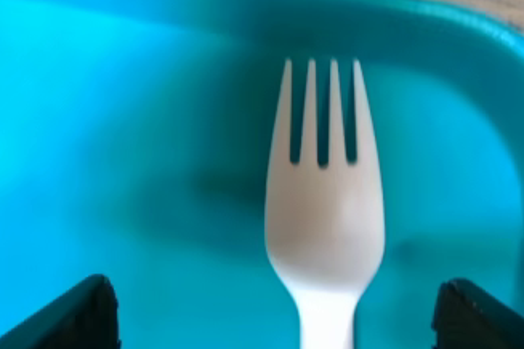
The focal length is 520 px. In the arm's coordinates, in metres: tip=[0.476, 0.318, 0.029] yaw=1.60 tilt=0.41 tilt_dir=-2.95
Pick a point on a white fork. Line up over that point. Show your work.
White fork: at (324, 199)
Where the gripper would land: (280, 273)
Gap right in the picture ≈ 0.009 m
Gap up in the picture ≈ 0.016 m
Picture right, in the arm's axes = (cos(yaw), sin(yaw)) = (cos(1.60), sin(1.60)) = (-0.029, 1.000)
Picture up, in the arm's axes = (-sin(yaw), cos(yaw)) = (-1.000, -0.029)
Move = gap right × picture right + gap up × picture up = 0.009 × (-0.029, 1.000) + 0.016 × (-1.000, -0.029) = (-0.016, 0.009) m
Goal = tip + move = (0.476, 0.318) + (-0.016, 0.009) = (0.460, 0.327) m
Length of the move = √((-0.016)² + 0.009²) = 0.018 m
Lined up to begin with (within 0.02 m)? 0.018 < 0.02, so yes
